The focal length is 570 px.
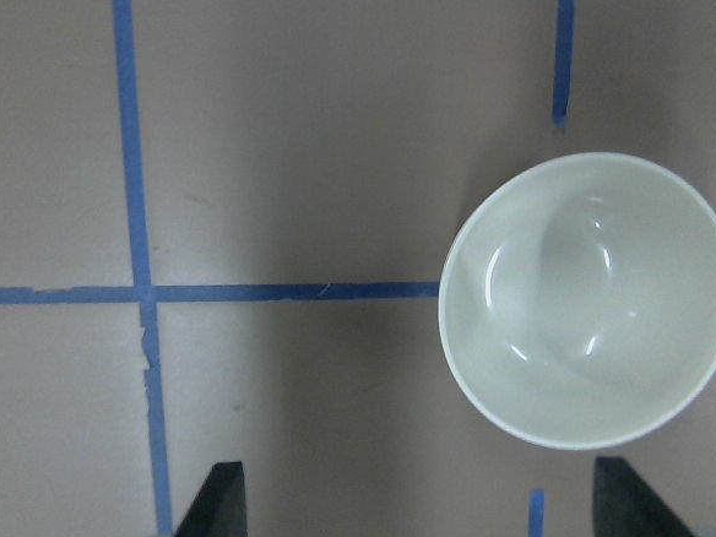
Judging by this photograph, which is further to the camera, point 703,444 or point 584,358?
point 703,444

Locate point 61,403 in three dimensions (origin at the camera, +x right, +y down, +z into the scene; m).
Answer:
(-0.186, 0.085, 0.361)

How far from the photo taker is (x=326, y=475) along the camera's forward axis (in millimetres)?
372

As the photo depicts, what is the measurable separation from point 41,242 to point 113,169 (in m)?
0.06

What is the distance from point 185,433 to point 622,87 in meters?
0.34

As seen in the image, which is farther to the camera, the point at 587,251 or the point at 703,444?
the point at 703,444

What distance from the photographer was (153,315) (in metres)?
0.35

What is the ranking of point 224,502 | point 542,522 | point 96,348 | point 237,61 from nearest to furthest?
point 224,502 < point 237,61 < point 96,348 < point 542,522

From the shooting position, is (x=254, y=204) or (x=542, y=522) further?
(x=542, y=522)

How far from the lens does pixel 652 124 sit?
34.3 centimetres

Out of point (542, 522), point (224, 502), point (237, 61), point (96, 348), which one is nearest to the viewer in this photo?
point (224, 502)

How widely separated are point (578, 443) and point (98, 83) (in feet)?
1.09

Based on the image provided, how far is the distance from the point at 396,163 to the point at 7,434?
29.8cm

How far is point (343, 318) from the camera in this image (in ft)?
1.17

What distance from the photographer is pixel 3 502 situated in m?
0.37

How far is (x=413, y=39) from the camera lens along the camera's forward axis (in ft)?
1.09

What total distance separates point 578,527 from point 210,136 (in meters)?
0.35

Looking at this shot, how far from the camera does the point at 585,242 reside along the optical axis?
33.6cm

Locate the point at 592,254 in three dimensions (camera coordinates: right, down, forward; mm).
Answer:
(141, -8, 338)

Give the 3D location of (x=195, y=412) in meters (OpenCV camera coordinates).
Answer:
(-0.103, 0.092, 0.364)

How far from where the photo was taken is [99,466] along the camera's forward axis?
36.8 cm

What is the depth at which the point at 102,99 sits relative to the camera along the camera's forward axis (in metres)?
0.33

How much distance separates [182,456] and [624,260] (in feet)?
0.99
